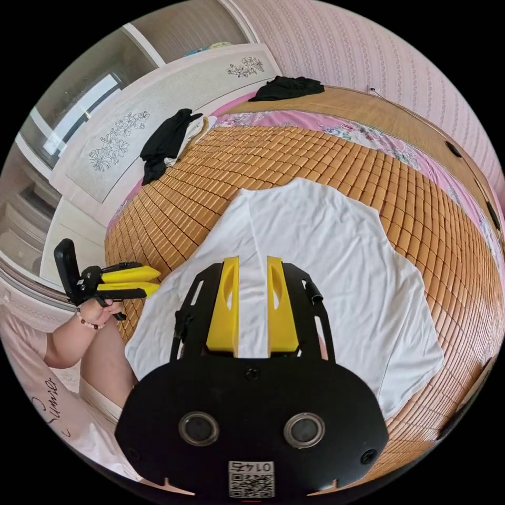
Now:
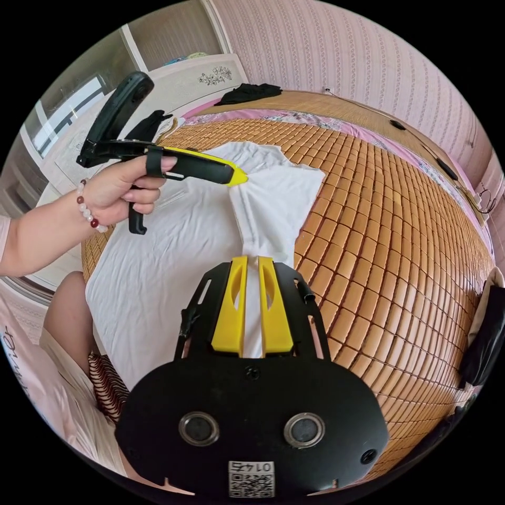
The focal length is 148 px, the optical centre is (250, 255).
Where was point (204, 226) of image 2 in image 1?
hidden
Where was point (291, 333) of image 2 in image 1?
on the gripper
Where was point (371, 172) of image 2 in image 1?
[454, 259]
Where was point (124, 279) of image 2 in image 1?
hidden
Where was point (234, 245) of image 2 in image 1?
hidden
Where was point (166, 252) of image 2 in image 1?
hidden
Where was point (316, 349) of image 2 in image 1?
on the gripper
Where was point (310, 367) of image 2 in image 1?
on the gripper
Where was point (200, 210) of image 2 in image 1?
hidden
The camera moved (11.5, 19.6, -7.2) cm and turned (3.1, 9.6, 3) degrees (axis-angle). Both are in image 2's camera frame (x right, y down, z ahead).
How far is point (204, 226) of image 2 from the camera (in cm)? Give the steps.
In image 1: hidden, so can't triangulate
Depth by eye ~ 26.0 cm
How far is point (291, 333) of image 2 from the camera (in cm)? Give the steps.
In image 1: it moves with the camera, so can't triangulate
Depth by eye ~ 6.2 cm
